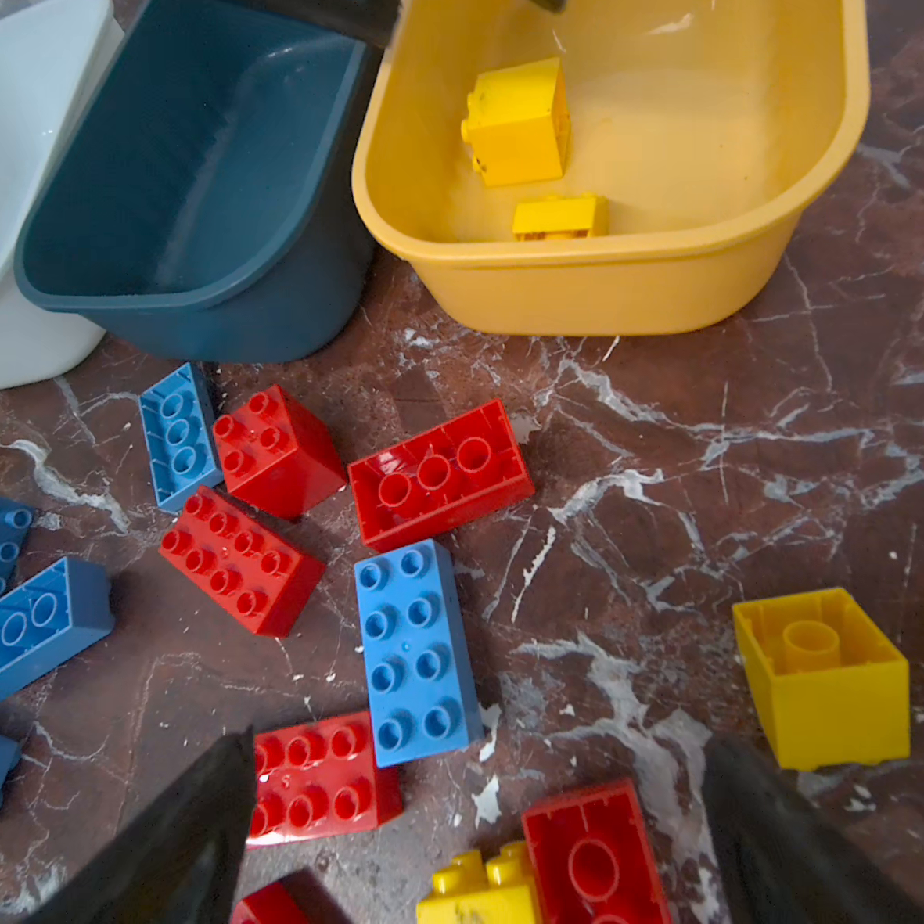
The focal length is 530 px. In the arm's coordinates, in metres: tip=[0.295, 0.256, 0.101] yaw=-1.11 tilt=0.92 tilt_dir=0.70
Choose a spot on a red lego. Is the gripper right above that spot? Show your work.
Red lego: pixel (594, 854)
Where the gripper would land: (548, 737)
Gap right in the picture ≈ 0.014 m
Gap up in the picture ≈ -0.026 m
Picture right, in the arm's axes = (cos(yaw), sin(yaw)) = (cos(-1.11), sin(-1.11)) = (0.445, -0.896)
Picture up, in the arm's axes = (-sin(yaw), cos(yaw)) = (0.896, 0.445)
Move = gap right × picture right + gap up × picture up = 0.014 × (0.445, -0.896) + (-0.026) × (0.896, 0.445) = (-0.017, -0.024) m
New position = tip + move = (0.295, 0.256) + (-0.017, -0.024) = (0.278, 0.232) m
Distance to move = √((-0.017)² + (-0.024)²) = 0.029 m
Lined up (within 0.02 m)? 0.029 ≥ 0.02, so no
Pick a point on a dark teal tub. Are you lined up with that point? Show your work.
Dark teal tub: pixel (195, 171)
Where the gripper would land: (548, 737)
Gap right in the picture ≈ -0.197 m
Gap up in the picture ≈ 0.292 m
Picture right, in the arm's axes = (cos(yaw), sin(yaw)) = (cos(-1.11), sin(-1.11)) = (0.445, -0.896)
Picture up, in the arm's axes = (-sin(yaw), cos(yaw)) = (0.896, 0.445)
Move = gap right × picture right + gap up × picture up = -0.197 × (0.445, -0.896) + 0.292 × (0.896, 0.445) = (0.174, 0.306) m
New position = tip + move = (0.295, 0.256) + (0.174, 0.306) = (0.469, 0.562) m
Distance to move = √(0.174² + 0.306²) = 0.352 m
Lined up (within 0.02 m)? 0.352 ≥ 0.02, so no
